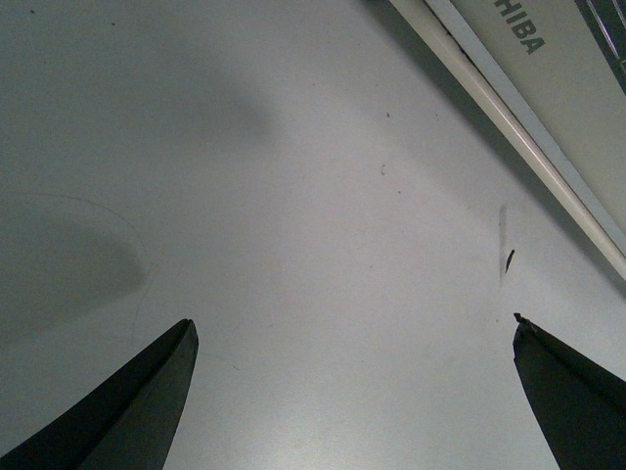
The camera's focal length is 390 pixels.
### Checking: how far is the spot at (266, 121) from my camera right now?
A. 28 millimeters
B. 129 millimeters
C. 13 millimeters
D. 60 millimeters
B

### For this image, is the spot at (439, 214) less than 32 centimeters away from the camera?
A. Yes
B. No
A

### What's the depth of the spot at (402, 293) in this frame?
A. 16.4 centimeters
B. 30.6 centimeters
A

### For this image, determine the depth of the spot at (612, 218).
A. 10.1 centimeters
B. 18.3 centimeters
B

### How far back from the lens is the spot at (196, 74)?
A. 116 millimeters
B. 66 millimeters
A

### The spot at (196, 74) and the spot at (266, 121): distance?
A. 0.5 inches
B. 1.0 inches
B

